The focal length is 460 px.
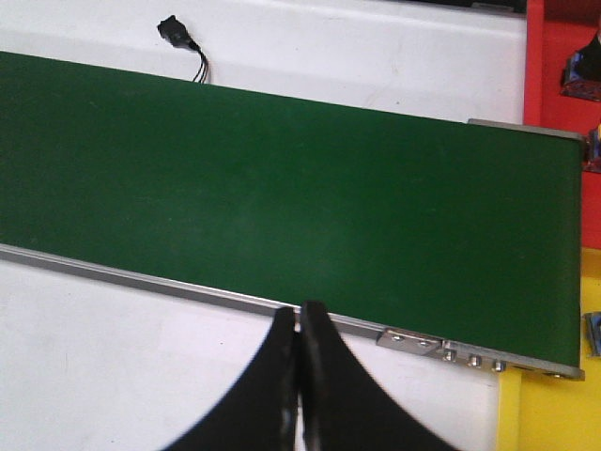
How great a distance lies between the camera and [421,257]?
0.292 metres

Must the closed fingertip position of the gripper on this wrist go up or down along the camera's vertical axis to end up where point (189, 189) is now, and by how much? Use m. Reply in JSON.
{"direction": "up", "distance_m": 0.049}

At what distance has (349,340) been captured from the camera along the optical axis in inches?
13.52

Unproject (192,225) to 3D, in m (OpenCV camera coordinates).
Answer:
(-0.070, 0.007, 0.308)

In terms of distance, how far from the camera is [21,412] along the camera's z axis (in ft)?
1.109

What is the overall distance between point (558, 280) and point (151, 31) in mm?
415

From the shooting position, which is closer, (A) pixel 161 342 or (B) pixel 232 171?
(B) pixel 232 171

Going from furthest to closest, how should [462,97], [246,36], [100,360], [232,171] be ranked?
[246,36] > [462,97] > [100,360] > [232,171]

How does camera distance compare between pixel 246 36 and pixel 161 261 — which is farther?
pixel 246 36

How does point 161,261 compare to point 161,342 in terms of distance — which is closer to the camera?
point 161,261

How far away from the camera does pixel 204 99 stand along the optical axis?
0.343 m

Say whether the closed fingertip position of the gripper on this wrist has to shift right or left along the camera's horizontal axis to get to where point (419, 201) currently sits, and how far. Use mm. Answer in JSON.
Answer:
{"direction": "right", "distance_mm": 77}

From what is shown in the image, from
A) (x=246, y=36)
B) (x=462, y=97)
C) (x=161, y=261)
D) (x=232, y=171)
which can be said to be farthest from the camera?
(x=246, y=36)

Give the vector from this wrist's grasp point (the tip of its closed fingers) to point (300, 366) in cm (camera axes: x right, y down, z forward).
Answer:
(-0.2, -0.2, -2.5)

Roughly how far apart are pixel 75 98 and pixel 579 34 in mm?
441

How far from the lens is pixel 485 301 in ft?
0.920

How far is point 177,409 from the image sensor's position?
33.2 cm

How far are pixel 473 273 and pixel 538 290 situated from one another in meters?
0.038

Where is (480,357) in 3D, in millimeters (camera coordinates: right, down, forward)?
(107, 84, 274)

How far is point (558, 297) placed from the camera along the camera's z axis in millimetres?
279

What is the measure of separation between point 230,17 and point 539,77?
28.8 centimetres

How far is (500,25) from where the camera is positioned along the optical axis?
1.445ft

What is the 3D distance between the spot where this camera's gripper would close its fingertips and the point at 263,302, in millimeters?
174

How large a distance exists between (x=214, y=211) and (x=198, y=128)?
0.067m

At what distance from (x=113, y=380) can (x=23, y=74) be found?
24.3cm

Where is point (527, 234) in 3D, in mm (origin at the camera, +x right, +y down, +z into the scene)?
(145, 12, 294)

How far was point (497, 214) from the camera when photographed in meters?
0.299
